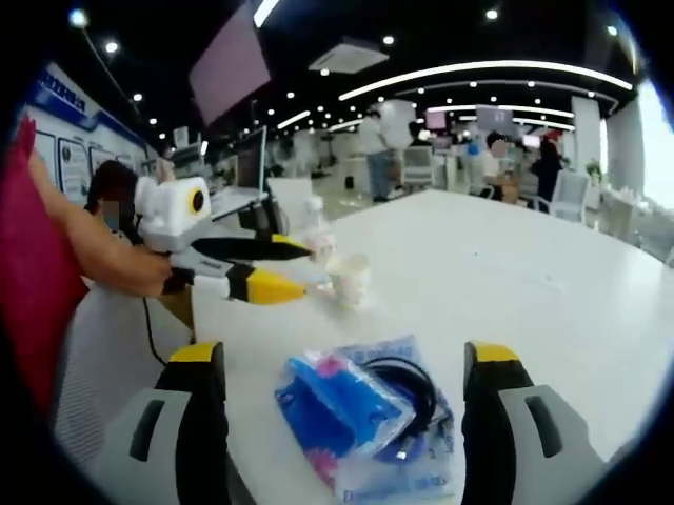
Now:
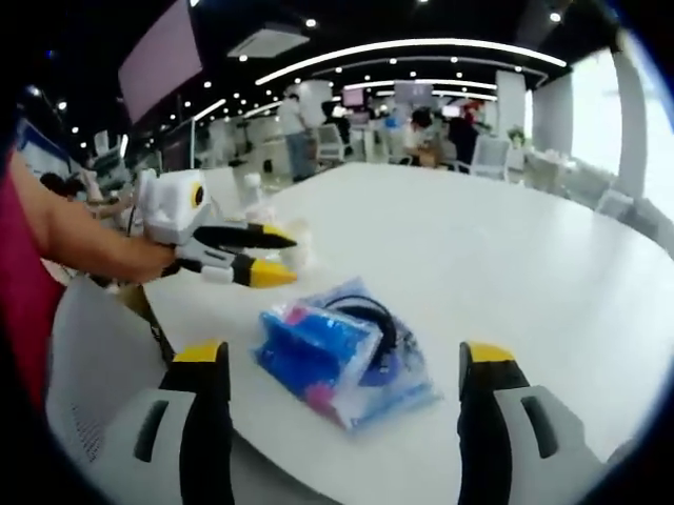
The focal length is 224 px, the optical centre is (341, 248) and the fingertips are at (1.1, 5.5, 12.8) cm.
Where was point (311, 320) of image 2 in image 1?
[341, 376]
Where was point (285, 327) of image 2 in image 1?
[307, 378]
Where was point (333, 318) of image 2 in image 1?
[361, 378]
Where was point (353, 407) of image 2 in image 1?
[353, 479]
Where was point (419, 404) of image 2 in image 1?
[425, 497]
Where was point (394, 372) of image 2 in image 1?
[415, 454]
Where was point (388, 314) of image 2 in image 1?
[430, 383]
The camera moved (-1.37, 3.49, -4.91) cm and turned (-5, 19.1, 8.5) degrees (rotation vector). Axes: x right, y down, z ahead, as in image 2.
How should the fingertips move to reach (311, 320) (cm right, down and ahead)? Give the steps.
Match in image 1: (341, 376)
Lens distortion: too large to triangulate
Depth ≈ 26.3 cm
Right of the camera ≈ -3.7 cm
Down from the camera ≈ 8.8 cm
Offset = (right, down, depth) - fingertips = (-3.7, 8.8, 26.3) - (1.1, 5.5, 12.8) = (-4.8, 3.3, 13.5) cm
Between the fingers? no
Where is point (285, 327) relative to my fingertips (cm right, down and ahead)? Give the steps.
Match in image 1: (307, 378)
Lens distortion: too large to triangulate
Depth ≈ 23.9 cm
Right of the camera ≈ -6.3 cm
Down from the camera ≈ 9.1 cm
Offset = (right, down, depth) - fingertips = (-6.3, 9.1, 23.9) - (1.1, 5.5, 12.8) = (-7.4, 3.6, 11.1) cm
Between the fingers? no
